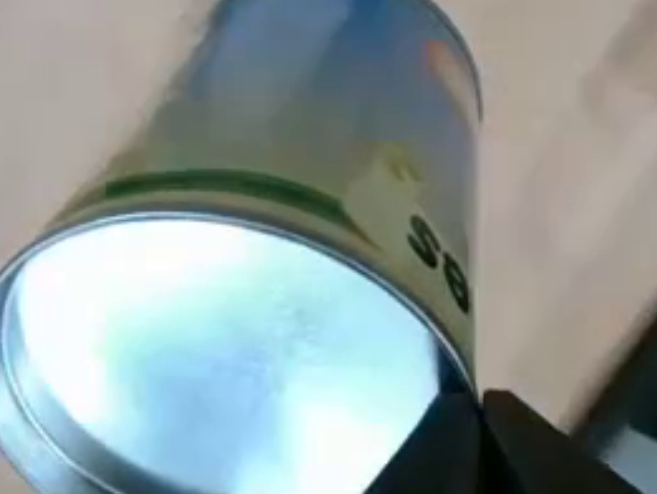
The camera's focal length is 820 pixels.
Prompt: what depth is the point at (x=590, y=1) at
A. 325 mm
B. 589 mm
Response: A

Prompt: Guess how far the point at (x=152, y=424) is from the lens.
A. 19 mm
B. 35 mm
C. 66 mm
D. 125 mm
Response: D

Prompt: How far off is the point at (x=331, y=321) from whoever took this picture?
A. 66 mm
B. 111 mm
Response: B

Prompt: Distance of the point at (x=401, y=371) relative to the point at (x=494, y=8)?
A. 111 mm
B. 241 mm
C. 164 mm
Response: B

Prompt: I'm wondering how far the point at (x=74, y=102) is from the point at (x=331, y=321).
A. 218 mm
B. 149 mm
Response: A

